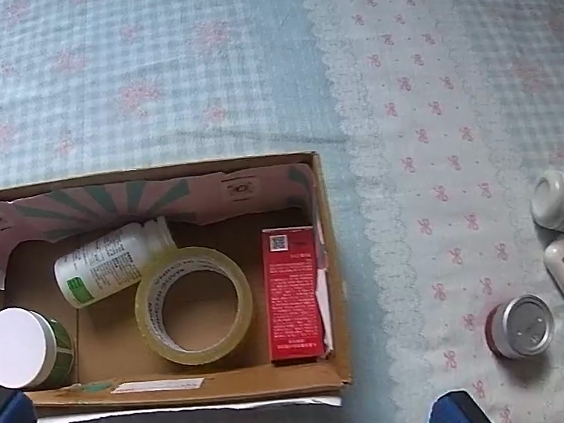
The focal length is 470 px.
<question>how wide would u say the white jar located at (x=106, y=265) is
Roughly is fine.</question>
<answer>To fit around the white jar located at (x=106, y=265), the fingers should spread 5cm.</answer>
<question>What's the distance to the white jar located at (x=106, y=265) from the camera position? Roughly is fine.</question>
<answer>The depth of the white jar located at (x=106, y=265) is 38cm.</answer>
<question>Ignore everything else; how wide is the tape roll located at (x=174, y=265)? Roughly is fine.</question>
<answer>Width-wise, the tape roll located at (x=174, y=265) comes in at 9cm.</answer>
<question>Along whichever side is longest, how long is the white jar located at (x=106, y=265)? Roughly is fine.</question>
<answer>The longest side of the white jar located at (x=106, y=265) is approximately 11cm.</answer>
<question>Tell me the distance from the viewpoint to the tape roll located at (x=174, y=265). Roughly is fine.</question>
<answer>Along the camera's viewing axis, the tape roll located at (x=174, y=265) is 39cm out.</answer>
